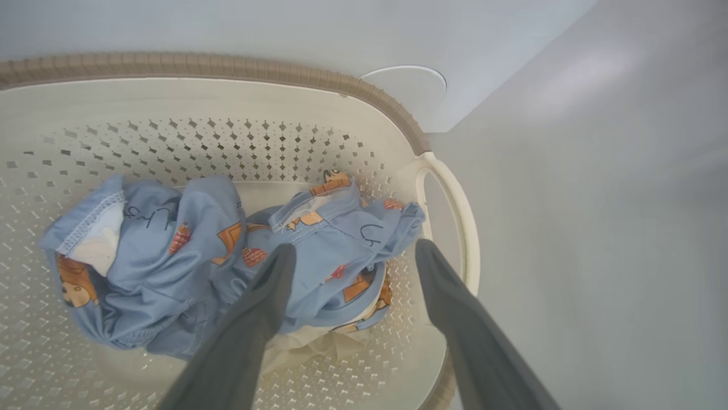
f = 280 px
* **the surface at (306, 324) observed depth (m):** 0.22
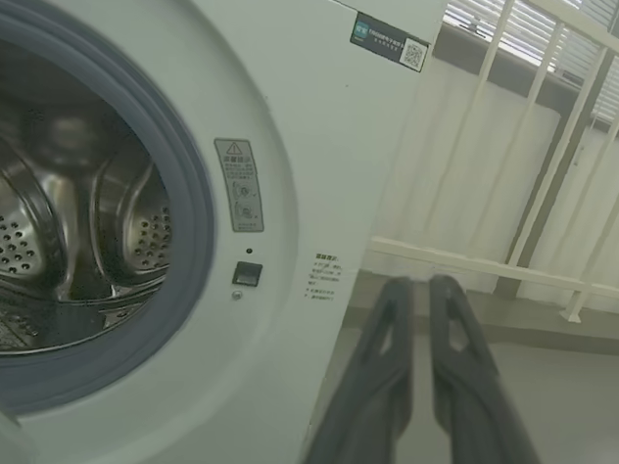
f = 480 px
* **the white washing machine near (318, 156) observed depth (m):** 0.41
